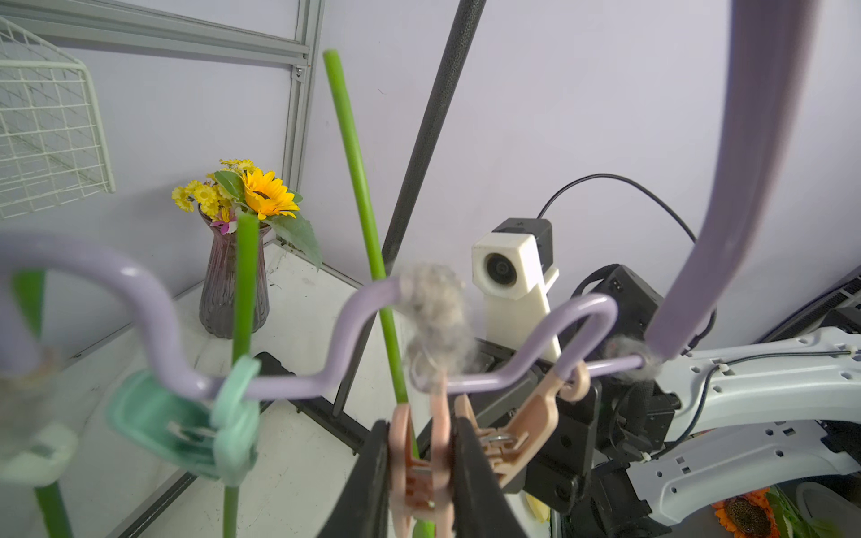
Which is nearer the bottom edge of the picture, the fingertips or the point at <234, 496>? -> the point at <234, 496>
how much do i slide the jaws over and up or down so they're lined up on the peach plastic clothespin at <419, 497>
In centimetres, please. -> 0.1 left / 0.9 down
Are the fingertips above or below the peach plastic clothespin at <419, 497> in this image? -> above
